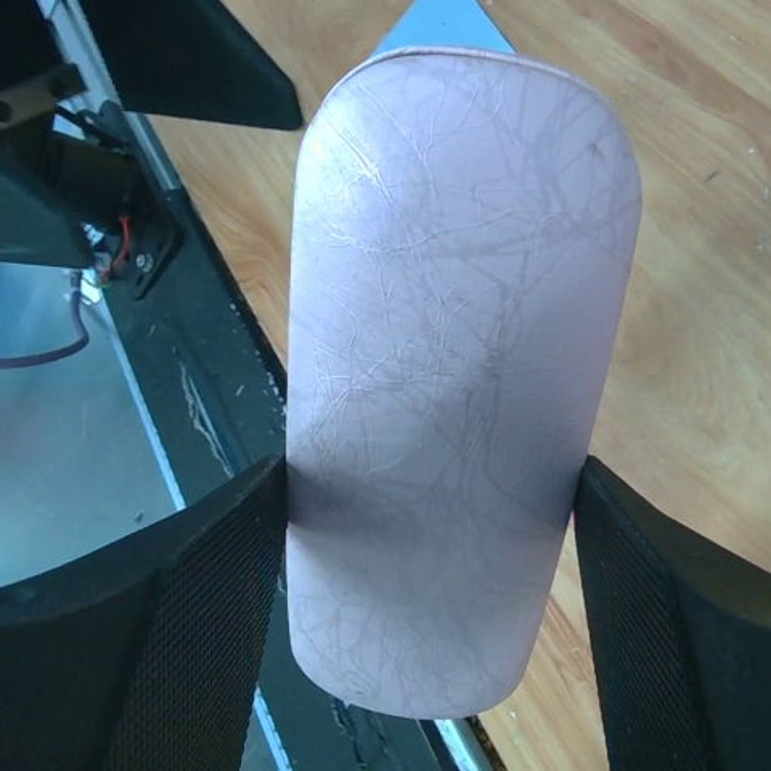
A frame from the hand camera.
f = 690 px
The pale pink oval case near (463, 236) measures 0.059 m across.
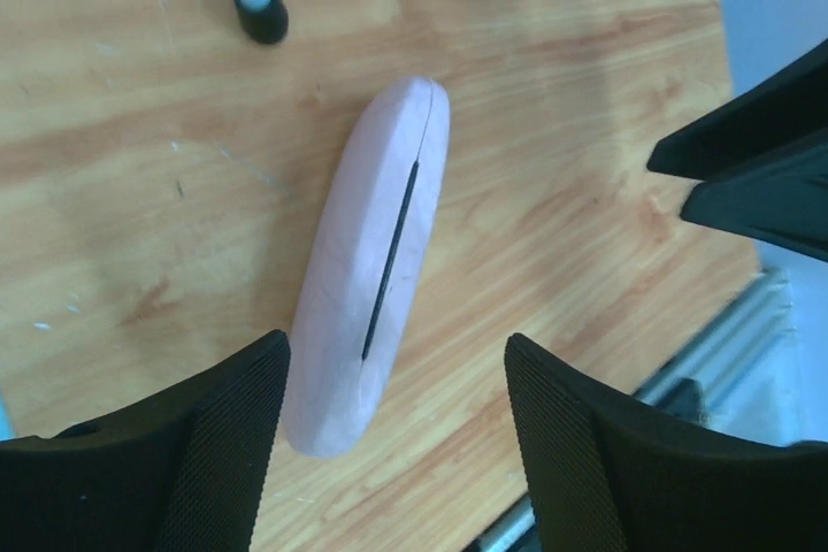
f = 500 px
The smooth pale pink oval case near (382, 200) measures 0.042 m across.
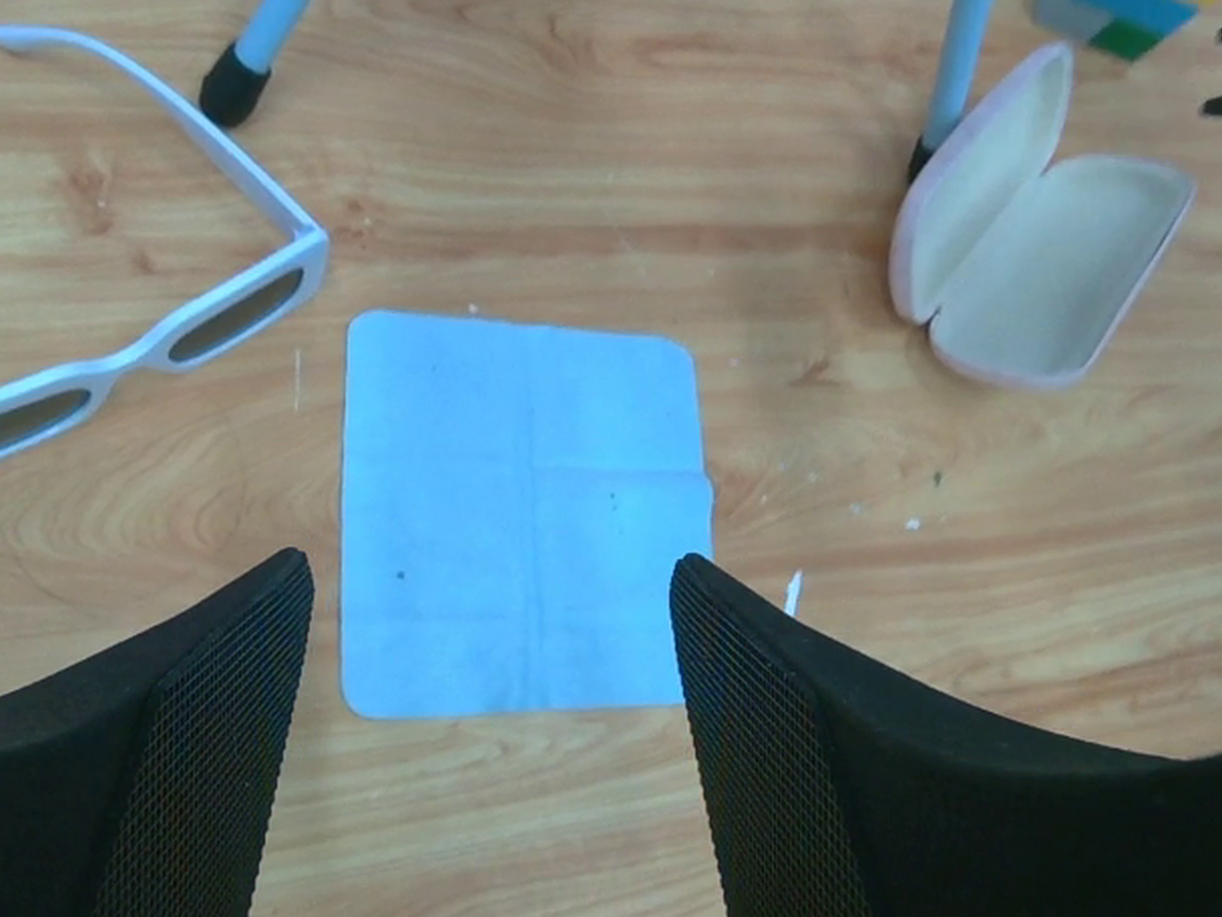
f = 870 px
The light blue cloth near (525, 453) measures 0.134 m across.
